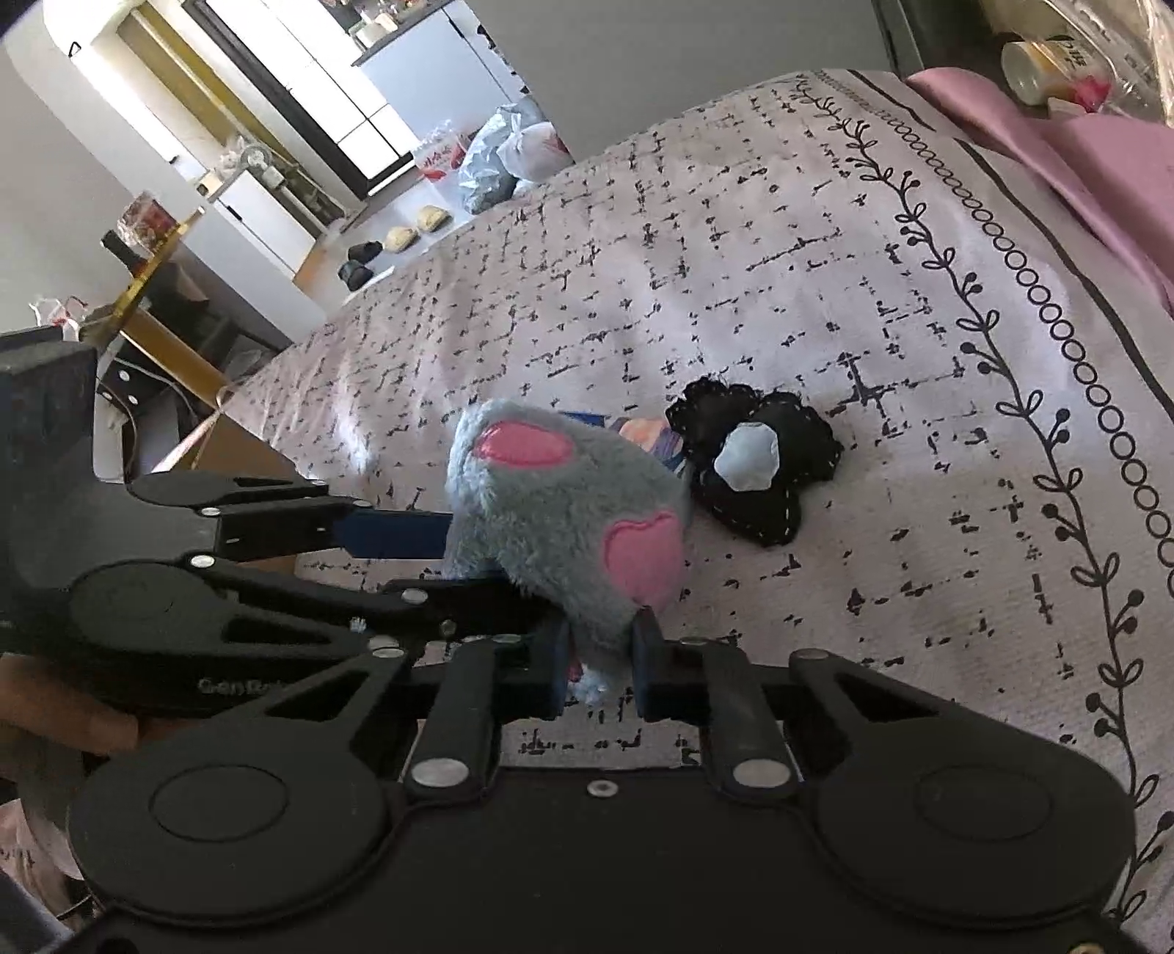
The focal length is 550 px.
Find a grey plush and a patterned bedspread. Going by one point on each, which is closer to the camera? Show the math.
Grey plush: pixel (566, 507), depth ≈ 13.7 cm
Patterned bedspread: pixel (808, 294), depth ≈ 23.1 cm
Depths: 13.7 < 23.1
Closer: grey plush
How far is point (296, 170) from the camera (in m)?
2.442
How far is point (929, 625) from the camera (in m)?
0.143
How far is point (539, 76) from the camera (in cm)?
106.8
